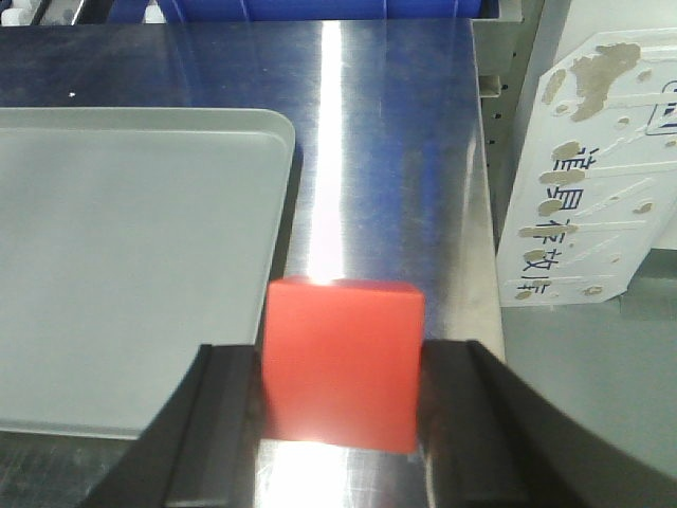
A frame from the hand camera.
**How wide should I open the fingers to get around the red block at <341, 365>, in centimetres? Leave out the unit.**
3.1

